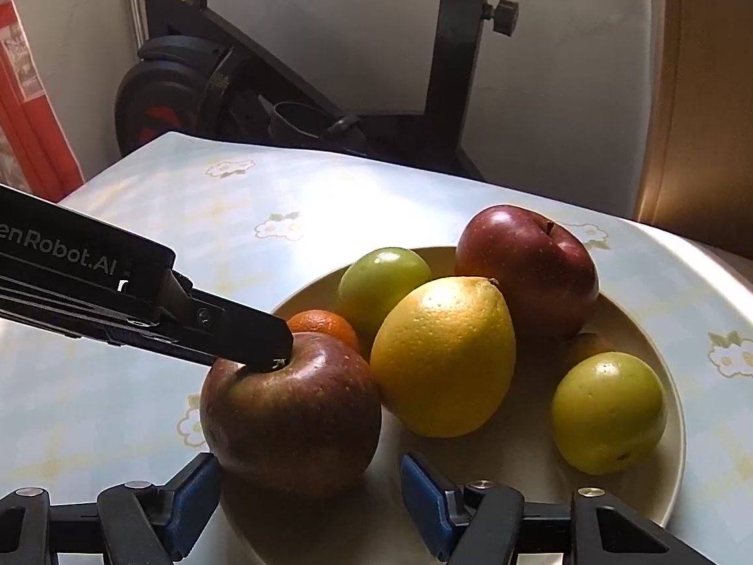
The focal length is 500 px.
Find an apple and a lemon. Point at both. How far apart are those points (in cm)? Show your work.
Apple: pixel (294, 418), depth ≈ 16.2 cm
Lemon: pixel (444, 355), depth ≈ 17.4 cm
Offset across the image ≈ 5.6 cm
Depth offset = 17.4 - 16.2 = 1.2 cm
Straight-line distance = √(offset across the image² + depth offset²) = √(5.6² + 1.2²) = 5.7 cm
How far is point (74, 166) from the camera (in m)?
0.80
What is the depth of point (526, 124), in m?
0.86
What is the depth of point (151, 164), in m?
0.50
